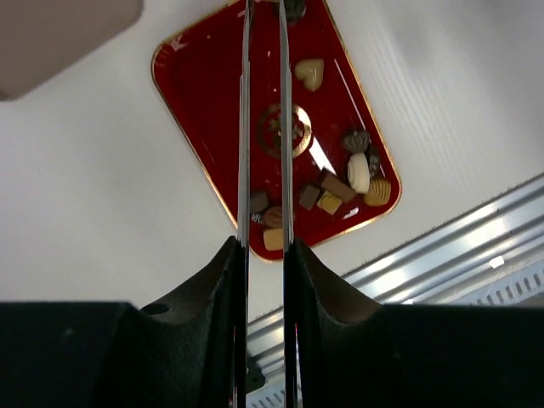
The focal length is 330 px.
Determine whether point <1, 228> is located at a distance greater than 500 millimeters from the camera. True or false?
false

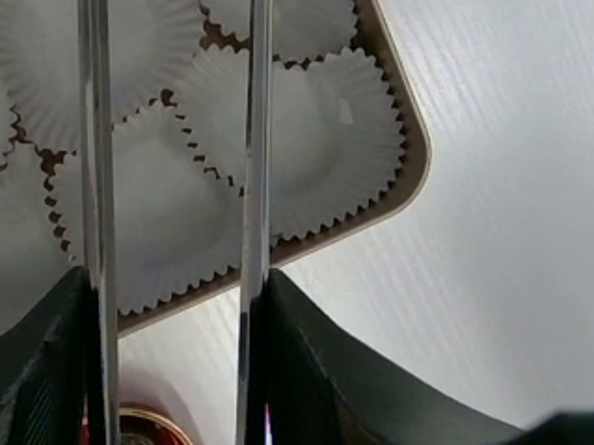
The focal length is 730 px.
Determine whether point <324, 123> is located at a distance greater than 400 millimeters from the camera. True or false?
false

